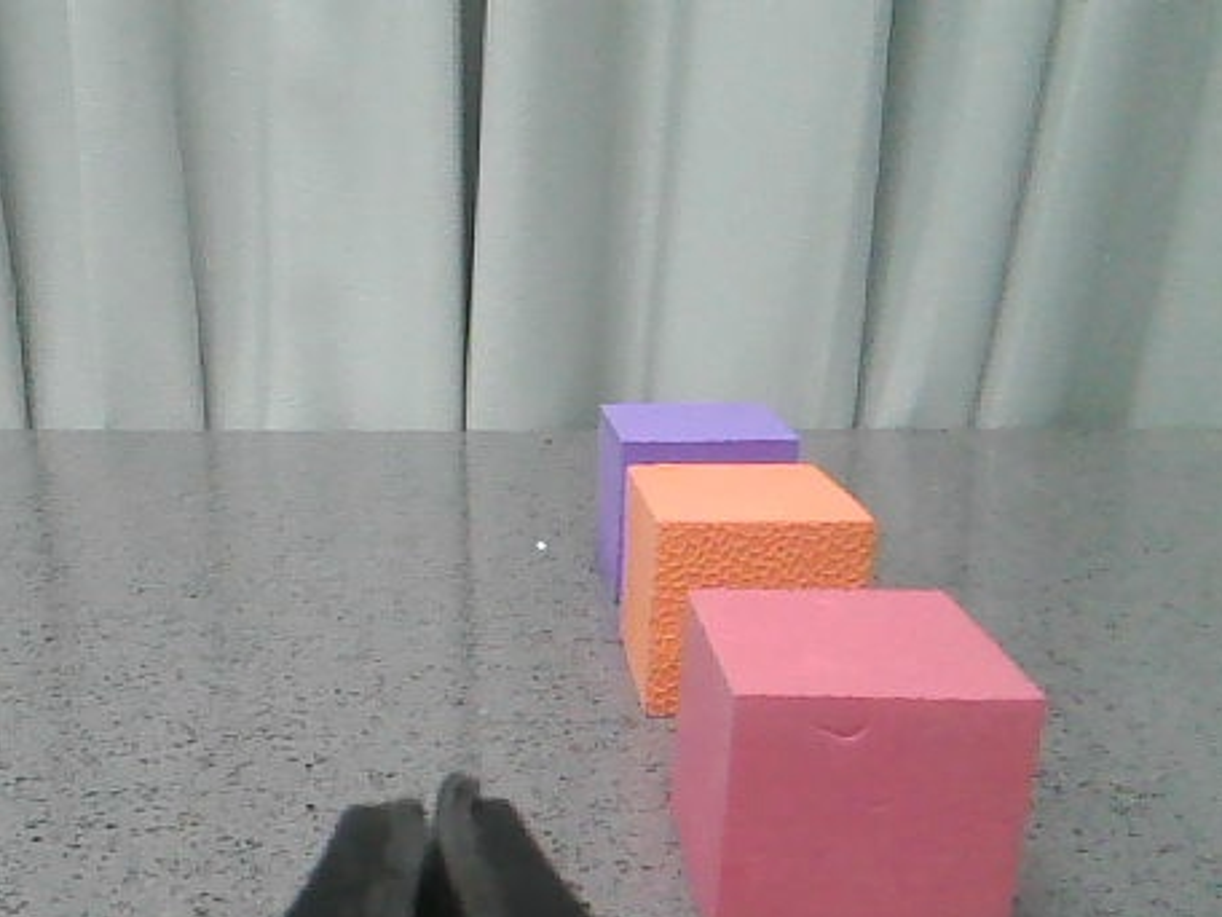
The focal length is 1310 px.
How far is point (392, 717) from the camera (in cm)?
38.4
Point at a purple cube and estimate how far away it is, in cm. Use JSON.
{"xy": [641, 430], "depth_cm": 46.4}
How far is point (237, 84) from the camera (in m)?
0.673
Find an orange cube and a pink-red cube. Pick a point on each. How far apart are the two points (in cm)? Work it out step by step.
Orange cube: at (706, 524), depth ≈ 36.1 cm
Pink-red cube: at (861, 730), depth ≈ 25.4 cm
Offset across the image ≈ 4.5 cm
Depth offset = 36.1 - 25.4 = 10.7 cm
Distance = sqrt(offset across the image^2 + depth offset^2) = sqrt(4.5^2 + 10.7^2) = 11.6 cm
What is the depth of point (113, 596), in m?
0.481
